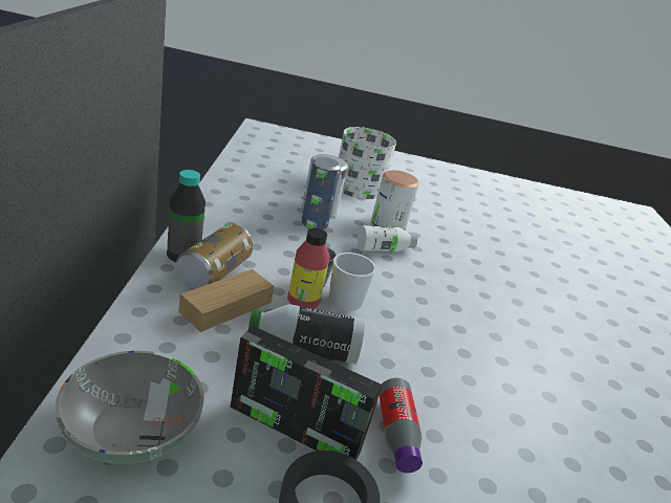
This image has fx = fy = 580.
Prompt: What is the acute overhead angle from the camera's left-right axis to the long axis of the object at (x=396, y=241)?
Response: 15°

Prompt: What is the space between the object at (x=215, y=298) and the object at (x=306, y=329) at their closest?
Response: 1.3 in

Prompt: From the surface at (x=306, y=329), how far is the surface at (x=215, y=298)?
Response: 5.7 in

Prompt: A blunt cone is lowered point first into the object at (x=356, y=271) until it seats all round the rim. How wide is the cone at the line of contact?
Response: 2.4 in

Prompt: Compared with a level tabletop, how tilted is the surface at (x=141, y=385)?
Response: 39°

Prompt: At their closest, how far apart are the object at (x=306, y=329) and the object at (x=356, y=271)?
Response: 2.9 in

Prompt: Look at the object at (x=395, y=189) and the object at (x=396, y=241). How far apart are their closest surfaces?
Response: 1.5 in

